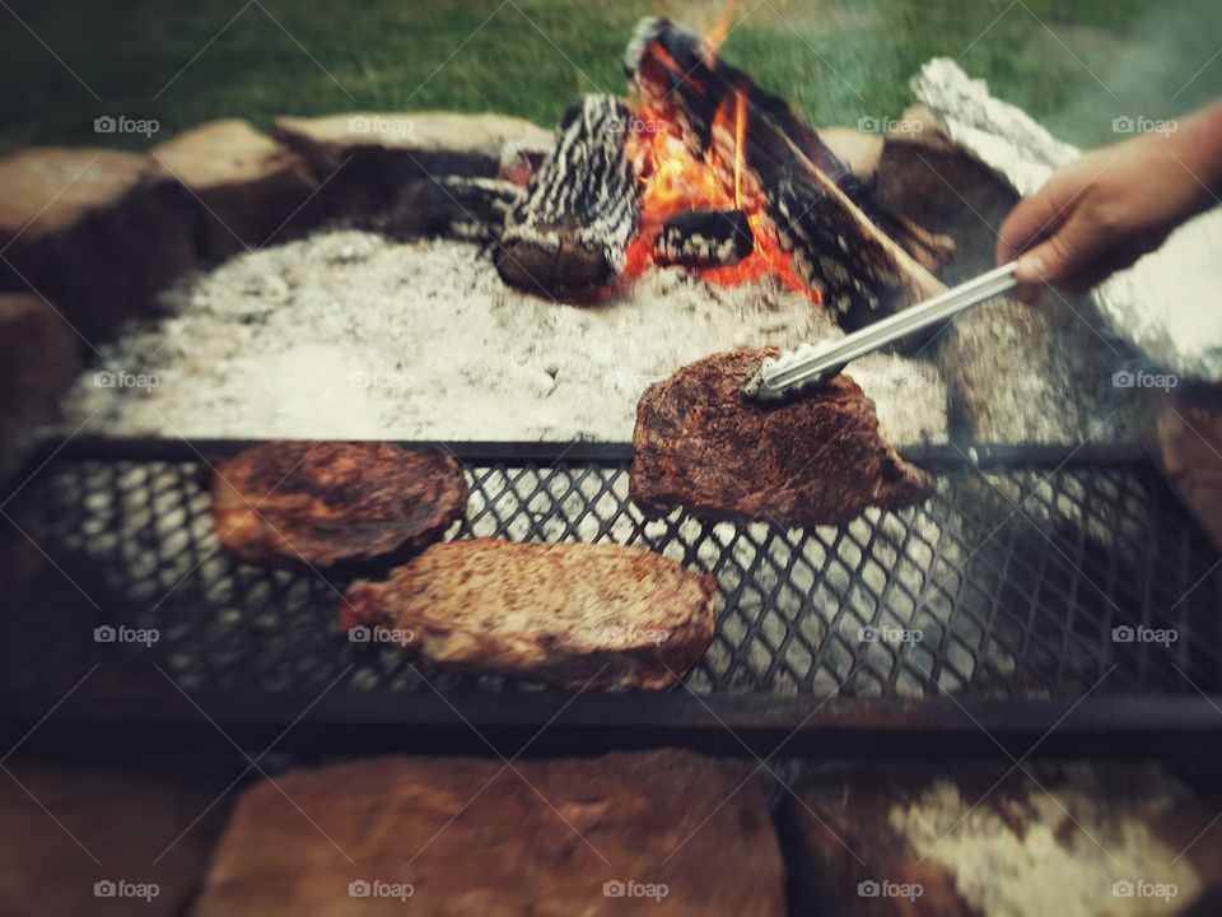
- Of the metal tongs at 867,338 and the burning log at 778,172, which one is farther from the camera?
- The burning log
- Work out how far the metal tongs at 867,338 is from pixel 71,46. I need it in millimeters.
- Roughly 802 millimeters
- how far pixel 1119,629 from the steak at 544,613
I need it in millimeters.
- Roughly 375 millimeters
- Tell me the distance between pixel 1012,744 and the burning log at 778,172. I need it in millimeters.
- Roughly 529 millimeters
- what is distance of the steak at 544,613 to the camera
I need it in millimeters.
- Roughly 513 millimeters
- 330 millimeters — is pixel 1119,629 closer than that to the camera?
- No
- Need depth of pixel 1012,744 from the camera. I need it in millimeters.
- Roughly 488 millimeters
